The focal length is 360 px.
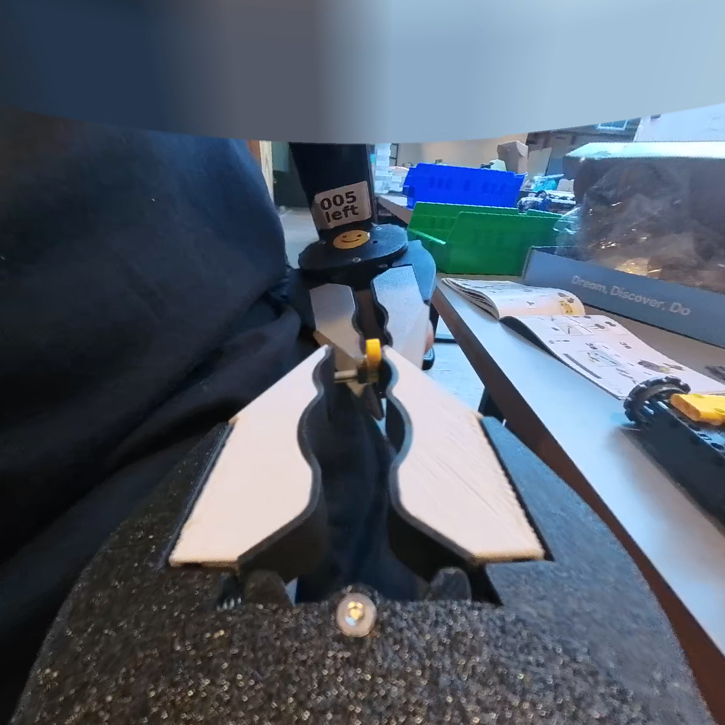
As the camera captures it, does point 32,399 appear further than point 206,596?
Yes

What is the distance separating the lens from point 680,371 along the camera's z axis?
351 millimetres

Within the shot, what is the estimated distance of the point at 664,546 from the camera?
0.17 meters

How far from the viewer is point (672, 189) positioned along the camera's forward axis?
0.51m

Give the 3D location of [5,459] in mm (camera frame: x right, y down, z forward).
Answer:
(-110, 30, 107)

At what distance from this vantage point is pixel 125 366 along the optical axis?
13.9 centimetres

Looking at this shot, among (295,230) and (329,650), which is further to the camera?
(295,230)

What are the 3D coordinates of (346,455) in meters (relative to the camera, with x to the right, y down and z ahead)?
(-0.008, 0.047, 0.173)

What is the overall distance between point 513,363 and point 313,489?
1.014 feet

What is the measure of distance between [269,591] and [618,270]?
59.0cm

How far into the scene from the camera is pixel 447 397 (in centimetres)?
10.5

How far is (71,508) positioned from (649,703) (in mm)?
161

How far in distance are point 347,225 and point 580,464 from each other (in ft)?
0.72

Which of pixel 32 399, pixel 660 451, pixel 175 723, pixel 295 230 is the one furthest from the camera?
pixel 295 230

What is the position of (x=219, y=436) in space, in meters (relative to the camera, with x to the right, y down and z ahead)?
(-0.036, 0.019, 0.089)

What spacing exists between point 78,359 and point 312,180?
0.17 metres

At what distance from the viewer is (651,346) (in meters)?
0.41

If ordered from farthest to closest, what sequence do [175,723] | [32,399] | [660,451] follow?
1. [660,451]
2. [32,399]
3. [175,723]

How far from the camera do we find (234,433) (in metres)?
0.09

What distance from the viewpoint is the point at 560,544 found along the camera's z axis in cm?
6.4

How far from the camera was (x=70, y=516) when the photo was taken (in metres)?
0.12

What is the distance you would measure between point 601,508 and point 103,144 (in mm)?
284
